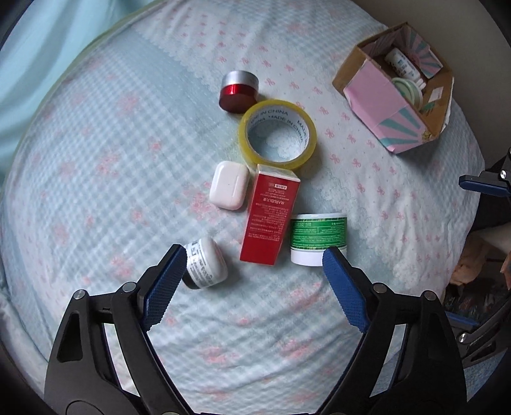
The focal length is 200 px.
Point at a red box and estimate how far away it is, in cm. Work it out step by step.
Pixel: (271, 217)
Edge pixels: (249, 212), (290, 220)
Size in the image = sqrt((290 - 249)^2 + (220 - 212)^2) = 42 px
Real size: about 4.3 cm
Depth = focal length * real size / size in the image = 200 * 4.3 / 42 = 20.5 cm
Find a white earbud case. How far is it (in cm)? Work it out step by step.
Pixel: (228, 185)
Edge pixels: (223, 208), (235, 162)
Size in the image = sqrt((235 - 223)^2 + (208 - 162)^2) = 48 px
Real size: about 6.1 cm
Depth = focal length * real size / size in the image = 200 * 6.1 / 48 = 25.4 cm
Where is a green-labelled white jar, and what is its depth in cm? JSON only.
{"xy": [317, 239], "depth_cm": 20.3}
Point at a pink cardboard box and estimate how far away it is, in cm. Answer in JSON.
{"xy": [373, 93], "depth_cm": 20.8}
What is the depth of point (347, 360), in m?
0.231
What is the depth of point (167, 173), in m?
0.258
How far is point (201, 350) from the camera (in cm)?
22.8
